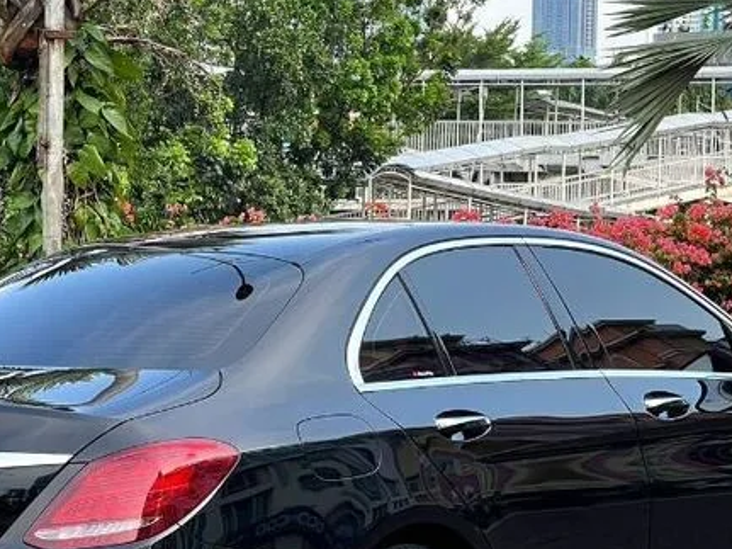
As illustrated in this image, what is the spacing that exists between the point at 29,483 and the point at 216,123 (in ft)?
142

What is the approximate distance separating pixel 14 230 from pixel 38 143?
0.90m

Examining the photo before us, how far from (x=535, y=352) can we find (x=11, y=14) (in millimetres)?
7811

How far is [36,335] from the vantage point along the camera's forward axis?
19.2 ft

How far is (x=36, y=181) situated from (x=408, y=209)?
30.2 m

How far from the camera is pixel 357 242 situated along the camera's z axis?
609 centimetres

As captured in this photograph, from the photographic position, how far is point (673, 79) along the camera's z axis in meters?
21.5

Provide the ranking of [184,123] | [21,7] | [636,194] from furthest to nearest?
[636,194], [184,123], [21,7]

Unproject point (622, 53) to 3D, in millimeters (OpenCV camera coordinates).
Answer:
(2543, -2186, 21519)

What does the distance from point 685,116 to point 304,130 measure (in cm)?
2609

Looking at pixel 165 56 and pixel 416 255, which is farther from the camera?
pixel 165 56

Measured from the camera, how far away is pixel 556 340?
21.0 ft

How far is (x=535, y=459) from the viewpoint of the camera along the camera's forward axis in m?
6.00

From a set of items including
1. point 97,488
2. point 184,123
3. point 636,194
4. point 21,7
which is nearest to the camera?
point 97,488

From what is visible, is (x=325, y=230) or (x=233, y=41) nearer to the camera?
(x=325, y=230)

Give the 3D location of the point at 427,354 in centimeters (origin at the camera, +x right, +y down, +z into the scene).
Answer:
(17, 22, 596)

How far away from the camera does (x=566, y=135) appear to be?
232 feet

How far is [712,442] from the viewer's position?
6.66m

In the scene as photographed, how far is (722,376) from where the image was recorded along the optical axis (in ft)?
22.7

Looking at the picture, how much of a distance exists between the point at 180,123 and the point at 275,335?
46721mm

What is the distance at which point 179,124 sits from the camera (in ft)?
170

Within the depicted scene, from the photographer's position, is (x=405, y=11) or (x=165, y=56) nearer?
(x=165, y=56)

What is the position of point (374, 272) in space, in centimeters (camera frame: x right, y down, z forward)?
(2, 0, 597)
